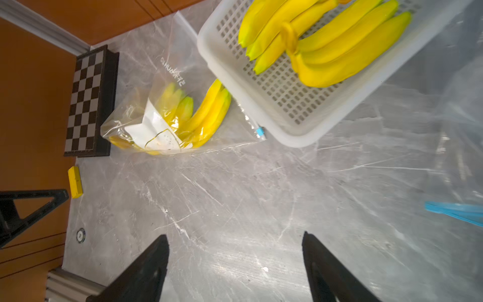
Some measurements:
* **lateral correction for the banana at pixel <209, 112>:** left 5.9 centimeters
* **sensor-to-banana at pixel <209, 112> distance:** 35.0 centimeters
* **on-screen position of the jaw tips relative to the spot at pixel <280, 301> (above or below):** above
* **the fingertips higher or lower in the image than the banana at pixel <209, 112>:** lower
